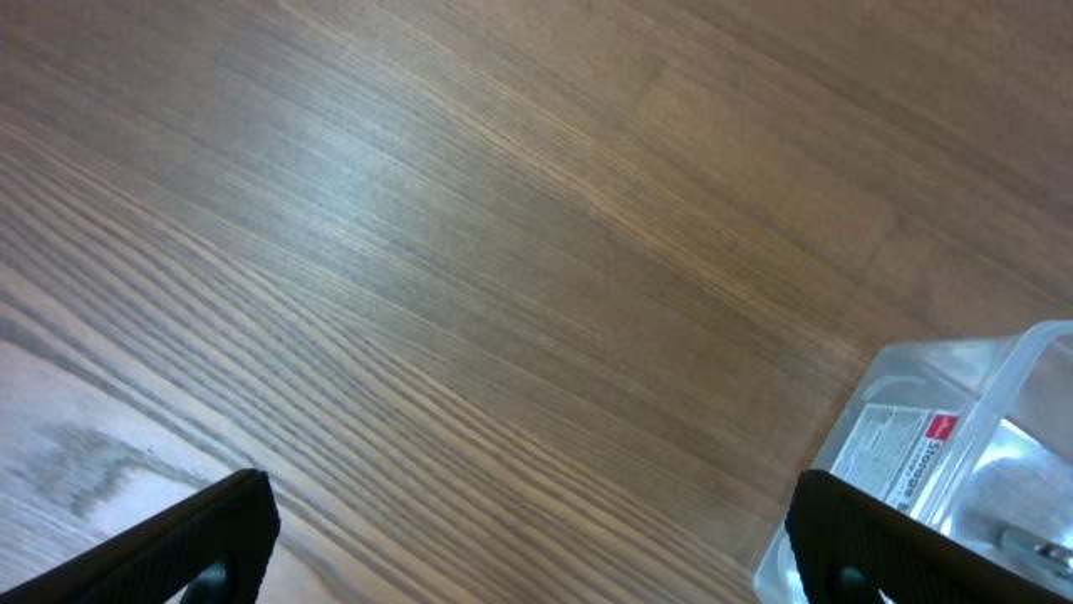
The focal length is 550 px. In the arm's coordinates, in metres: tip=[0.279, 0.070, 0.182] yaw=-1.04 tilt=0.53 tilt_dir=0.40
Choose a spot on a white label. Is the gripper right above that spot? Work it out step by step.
White label: pixel (939, 462)
Going straight down, the gripper lands at: (507, 393)
Offset right in the image: about 0.172 m
Offset up in the image: about -0.019 m
Image right, in the arm's axes = (cos(yaw), sin(yaw)) = (cos(-1.04), sin(-1.04)) = (0.506, -0.862)
Image up, in the arm's axes = (-sin(yaw), cos(yaw)) = (0.862, 0.506)
Move = offset right * image right + offset up * image up = 0.172 * (0.506, -0.862) + (-0.019) * (0.862, 0.506) = (0.071, -0.158) m
Goal = tip + move = (0.279, 0.070) + (0.071, -0.158) = (0.350, -0.088) m
Length of the move = sqrt(0.071^2 + (-0.158)^2) = 0.173 m
Lined up (within 0.02 m)? 0.173 >= 0.02, so no
